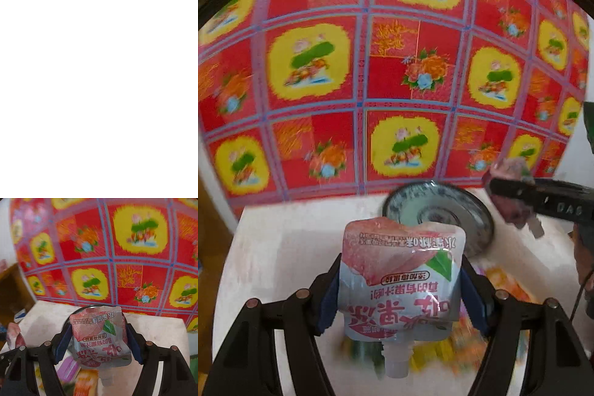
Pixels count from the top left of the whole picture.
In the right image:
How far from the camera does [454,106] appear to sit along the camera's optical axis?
0.263 m

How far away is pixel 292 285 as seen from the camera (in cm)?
17.6

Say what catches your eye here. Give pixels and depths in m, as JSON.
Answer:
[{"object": "blue-patterned plate", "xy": [439, 210], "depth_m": 0.282}, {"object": "peach jelly pouch", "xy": [401, 274], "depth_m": 0.090}, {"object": "red-and-yellow cloth", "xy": [396, 91], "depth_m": 0.233}]

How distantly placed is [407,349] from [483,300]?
6.6cm

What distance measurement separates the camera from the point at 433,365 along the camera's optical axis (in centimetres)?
11.1

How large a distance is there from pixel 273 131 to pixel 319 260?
199mm

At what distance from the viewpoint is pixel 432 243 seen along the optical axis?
0.316ft

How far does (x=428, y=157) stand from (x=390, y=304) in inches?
10.69

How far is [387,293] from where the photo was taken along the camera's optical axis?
8.7cm

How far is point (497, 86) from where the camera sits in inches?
9.58

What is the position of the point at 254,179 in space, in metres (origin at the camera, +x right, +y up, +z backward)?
(-0.249, 0.036, -0.260)

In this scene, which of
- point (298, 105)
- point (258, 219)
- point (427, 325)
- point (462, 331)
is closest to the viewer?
point (427, 325)

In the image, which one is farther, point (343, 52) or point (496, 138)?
point (496, 138)

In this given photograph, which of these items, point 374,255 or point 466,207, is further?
point 466,207

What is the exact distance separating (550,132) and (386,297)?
504mm

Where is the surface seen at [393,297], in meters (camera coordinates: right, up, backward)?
(-0.002, -0.051, -0.087)

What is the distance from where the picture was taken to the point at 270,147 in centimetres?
23.6

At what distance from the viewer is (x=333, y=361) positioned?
119 mm
